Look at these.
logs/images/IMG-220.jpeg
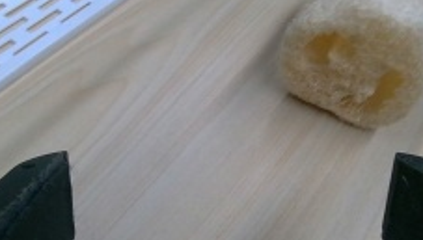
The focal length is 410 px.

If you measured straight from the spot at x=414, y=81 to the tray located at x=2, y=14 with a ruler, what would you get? 8.2 inches
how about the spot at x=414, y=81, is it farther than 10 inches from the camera no
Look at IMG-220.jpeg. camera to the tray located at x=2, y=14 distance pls 8.7 inches
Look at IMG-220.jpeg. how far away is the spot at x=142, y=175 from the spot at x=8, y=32 4.5 inches
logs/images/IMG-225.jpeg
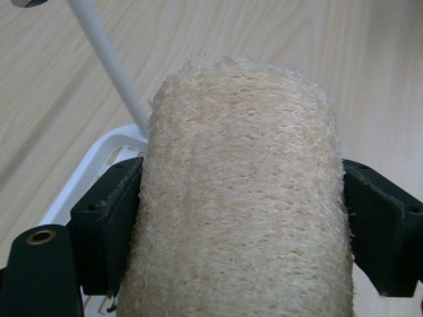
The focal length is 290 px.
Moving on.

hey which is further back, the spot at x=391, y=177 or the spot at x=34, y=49 the spot at x=34, y=49
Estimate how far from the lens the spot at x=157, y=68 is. 9.4 inches
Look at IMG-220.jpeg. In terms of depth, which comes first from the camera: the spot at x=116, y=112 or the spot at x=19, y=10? the spot at x=116, y=112
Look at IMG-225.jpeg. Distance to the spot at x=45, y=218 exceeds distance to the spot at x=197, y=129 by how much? 4.3 inches
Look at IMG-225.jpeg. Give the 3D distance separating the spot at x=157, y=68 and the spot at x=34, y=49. 4.8 inches
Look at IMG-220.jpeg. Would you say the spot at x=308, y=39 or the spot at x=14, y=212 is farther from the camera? the spot at x=308, y=39
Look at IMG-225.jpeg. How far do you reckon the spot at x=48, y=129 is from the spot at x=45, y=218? 3.1 inches
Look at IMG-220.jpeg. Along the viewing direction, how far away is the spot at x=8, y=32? 8.4 inches
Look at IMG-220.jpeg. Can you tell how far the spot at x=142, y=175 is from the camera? 6.7 inches
